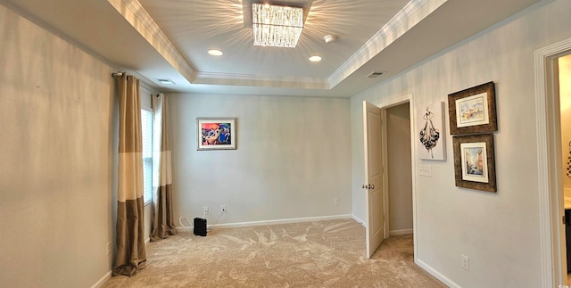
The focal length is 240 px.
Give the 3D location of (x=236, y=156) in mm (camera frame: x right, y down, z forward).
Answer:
(-869, 223, 4285)

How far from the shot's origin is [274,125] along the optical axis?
4395 millimetres

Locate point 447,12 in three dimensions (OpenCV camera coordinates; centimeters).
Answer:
(116, -94, 171)

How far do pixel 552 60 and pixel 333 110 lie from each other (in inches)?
124

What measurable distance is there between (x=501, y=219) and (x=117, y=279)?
3668 millimetres

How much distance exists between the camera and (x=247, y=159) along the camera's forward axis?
4.31 m

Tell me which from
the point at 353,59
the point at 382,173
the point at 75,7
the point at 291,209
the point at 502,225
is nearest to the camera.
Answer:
the point at 75,7

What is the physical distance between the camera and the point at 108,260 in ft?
8.47

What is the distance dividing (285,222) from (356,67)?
2.91 meters

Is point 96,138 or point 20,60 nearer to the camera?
point 20,60

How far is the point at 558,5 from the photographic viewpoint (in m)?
1.51

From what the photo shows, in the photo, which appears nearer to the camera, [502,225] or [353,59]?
[502,225]

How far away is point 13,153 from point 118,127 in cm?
118

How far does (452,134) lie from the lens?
7.51 ft

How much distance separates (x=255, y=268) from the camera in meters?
2.76

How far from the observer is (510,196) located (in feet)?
5.97

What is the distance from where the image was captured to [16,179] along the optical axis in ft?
5.26

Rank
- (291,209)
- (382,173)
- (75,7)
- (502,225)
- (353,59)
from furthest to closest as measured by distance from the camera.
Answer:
(291,209), (382,173), (353,59), (502,225), (75,7)

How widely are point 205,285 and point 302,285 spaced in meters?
0.99

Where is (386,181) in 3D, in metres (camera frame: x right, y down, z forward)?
(1.59, 0.59, 3.76)

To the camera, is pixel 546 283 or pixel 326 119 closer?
pixel 546 283

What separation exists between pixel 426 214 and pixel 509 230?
87cm

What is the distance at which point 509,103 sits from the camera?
1.81 metres
